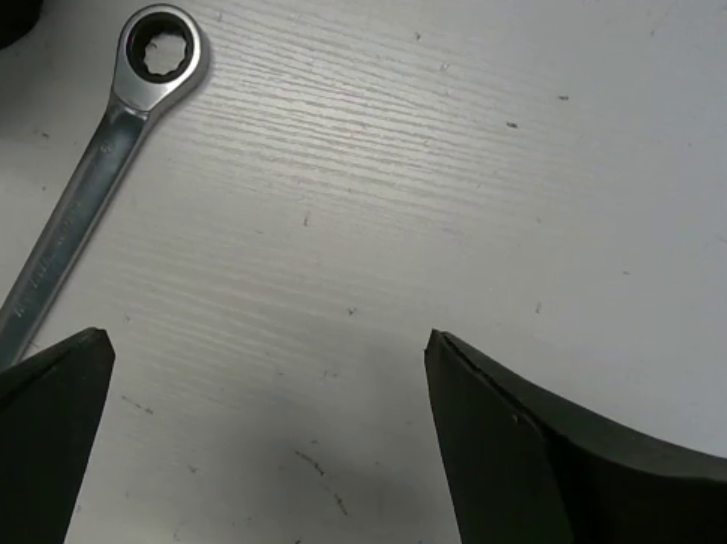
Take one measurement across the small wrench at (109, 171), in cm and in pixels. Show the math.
Actual span: about 15.4 cm
Opposite edges: (31, 341), (182, 13)
Span in pixels = sqrt((182 - 31)^2 + (341 - 13)^2) = 361 px
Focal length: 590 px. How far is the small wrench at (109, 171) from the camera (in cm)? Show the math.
Depth = focal length * actual span / span in pixels = 590 * 15.4 / 361 = 25.2 cm
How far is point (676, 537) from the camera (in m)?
0.06
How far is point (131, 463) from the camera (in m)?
0.26
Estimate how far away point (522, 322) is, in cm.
23.5
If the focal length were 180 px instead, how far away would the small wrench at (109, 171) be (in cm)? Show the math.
Depth = focal length * actual span / span in pixels = 180 * 15.4 / 361 = 7.7 cm
